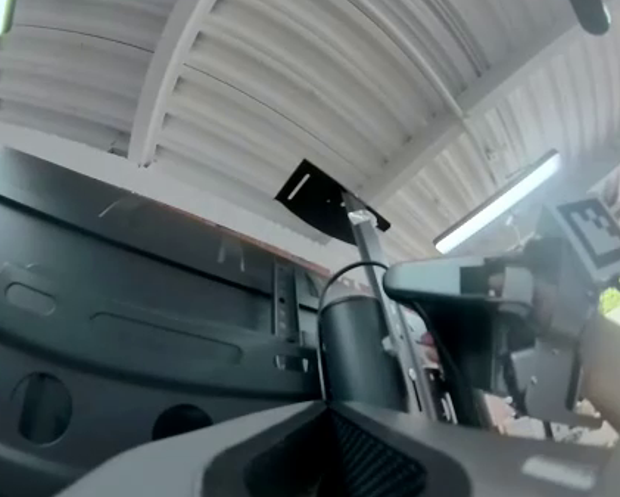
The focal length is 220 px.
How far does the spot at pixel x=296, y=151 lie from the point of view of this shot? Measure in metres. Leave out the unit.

1.3

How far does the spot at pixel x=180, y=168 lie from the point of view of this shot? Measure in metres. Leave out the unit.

1.3

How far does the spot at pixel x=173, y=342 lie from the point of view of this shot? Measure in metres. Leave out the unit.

0.1

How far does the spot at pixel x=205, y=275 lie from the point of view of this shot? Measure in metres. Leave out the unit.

0.2

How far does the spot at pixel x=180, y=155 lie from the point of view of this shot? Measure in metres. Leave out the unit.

1.2

